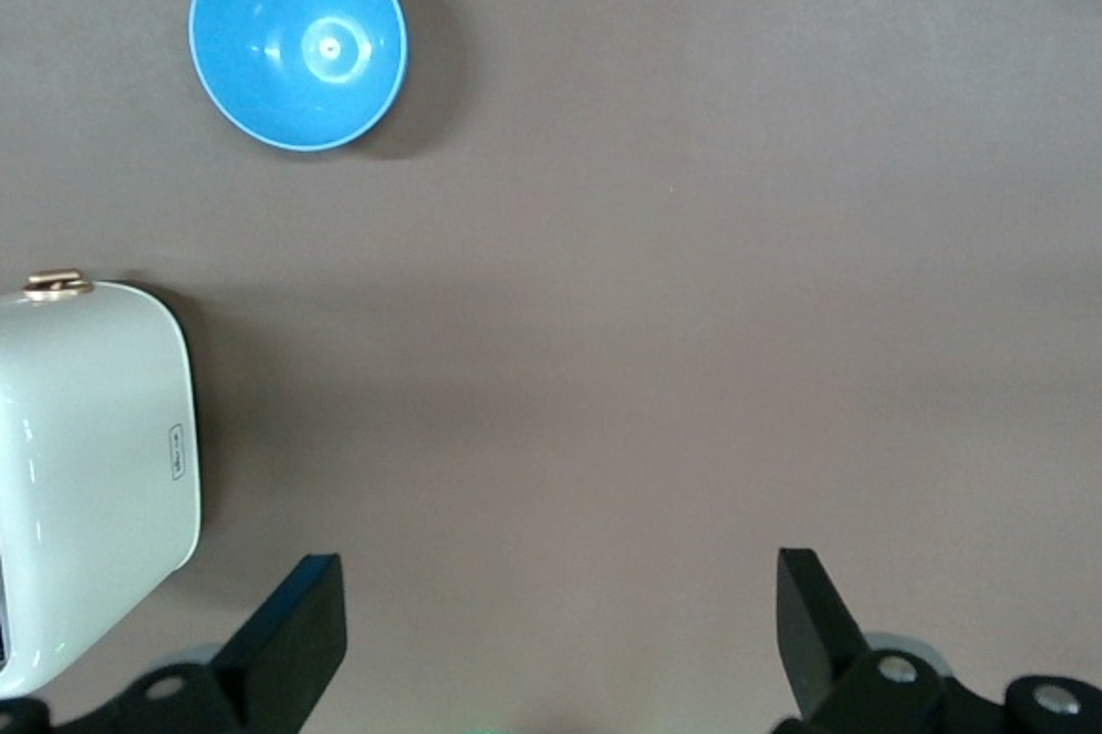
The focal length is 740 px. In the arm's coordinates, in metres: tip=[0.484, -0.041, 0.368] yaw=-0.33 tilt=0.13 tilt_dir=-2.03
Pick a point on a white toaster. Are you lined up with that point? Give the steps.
White toaster: pixel (99, 432)
Where the gripper would land: (604, 263)
Error right in the picture ≈ -0.309 m
Error up in the picture ≈ -0.079 m
Picture right, in the arm's axes = (cos(yaw), sin(yaw)) = (cos(-0.33), sin(-0.33)) = (0.946, -0.324)
Picture up, in the arm's axes = (-sin(yaw), cos(yaw)) = (0.324, 0.946)
Move = error right · picture right + error up · picture up = -0.309 · (0.946, -0.324) + (-0.079) · (0.324, 0.946) = (-0.318, 0.025) m
Goal = tip + move = (0.484, -0.041) + (-0.318, 0.025) = (0.166, -0.016) m
Distance to move = √((-0.318)² + 0.025²) = 0.319 m
Lined up (within 0.02 m)? 0.319 ≥ 0.02, so no
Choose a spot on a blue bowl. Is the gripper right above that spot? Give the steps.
Blue bowl: pixel (295, 19)
Where the gripper would land: (604, 263)
Error right in the picture ≈ -0.200 m
Error up in the picture ≈ 0.169 m
Picture right, in the arm's axes = (cos(yaw), sin(yaw)) = (cos(-0.33), sin(-0.33)) = (0.946, -0.324)
Picture up, in the arm's axes = (-sin(yaw), cos(yaw)) = (0.324, 0.946)
Move = error right · picture right + error up · picture up = -0.200 · (0.946, -0.324) + 0.169 · (0.324, 0.946) = (-0.134, 0.225) m
Goal = tip + move = (0.484, -0.041) + (-0.134, 0.225) = (0.350, 0.184) m
Distance to move = √((-0.134)² + 0.225²) = 0.262 m
Lined up (within 0.02 m)? 0.262 ≥ 0.02, so no
